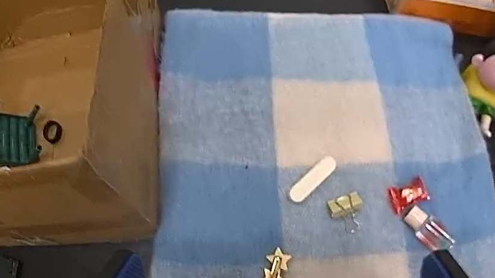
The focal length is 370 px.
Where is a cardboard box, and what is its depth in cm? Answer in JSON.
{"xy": [118, 137], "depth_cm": 22.4}
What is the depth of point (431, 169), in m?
0.40
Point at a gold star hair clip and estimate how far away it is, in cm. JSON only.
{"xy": [273, 277], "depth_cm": 33.4}
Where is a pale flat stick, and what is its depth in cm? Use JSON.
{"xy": [312, 178], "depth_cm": 37.7}
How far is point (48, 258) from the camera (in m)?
0.34
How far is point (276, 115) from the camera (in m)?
0.40
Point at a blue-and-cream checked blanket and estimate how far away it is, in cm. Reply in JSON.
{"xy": [317, 89], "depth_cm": 42.4}
